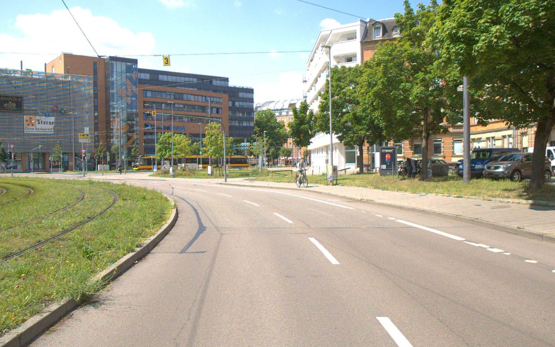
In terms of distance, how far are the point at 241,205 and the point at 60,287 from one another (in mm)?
14908

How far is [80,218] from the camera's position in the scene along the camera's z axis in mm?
13834

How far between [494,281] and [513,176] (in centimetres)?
2217

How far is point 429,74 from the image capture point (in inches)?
1155

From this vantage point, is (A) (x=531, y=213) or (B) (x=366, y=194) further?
(B) (x=366, y=194)

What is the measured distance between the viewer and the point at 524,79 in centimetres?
1887

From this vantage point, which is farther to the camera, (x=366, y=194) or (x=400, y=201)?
(x=366, y=194)

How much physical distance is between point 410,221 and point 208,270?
8.63m

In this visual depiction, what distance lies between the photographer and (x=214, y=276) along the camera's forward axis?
7168mm

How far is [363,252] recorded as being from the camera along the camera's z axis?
369 inches

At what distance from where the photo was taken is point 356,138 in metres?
48.6

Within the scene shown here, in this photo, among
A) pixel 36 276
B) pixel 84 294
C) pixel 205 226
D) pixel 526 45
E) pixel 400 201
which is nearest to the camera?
pixel 84 294

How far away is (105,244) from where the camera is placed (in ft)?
29.1

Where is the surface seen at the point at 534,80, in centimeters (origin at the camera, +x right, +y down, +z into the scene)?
(977, -336, 1900)

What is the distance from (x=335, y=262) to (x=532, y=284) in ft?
9.58

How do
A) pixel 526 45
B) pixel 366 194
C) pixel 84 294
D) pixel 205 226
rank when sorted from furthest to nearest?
1. pixel 366 194
2. pixel 526 45
3. pixel 205 226
4. pixel 84 294

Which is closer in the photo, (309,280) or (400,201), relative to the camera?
(309,280)

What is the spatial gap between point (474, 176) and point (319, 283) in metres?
25.7

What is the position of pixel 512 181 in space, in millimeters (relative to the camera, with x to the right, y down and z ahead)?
(11476, 378, 24590)

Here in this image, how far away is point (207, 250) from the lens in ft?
31.3

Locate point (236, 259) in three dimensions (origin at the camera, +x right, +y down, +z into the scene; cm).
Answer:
(-71, 141, 862)

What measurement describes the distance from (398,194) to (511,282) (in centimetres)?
1743

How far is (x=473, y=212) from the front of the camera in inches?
614
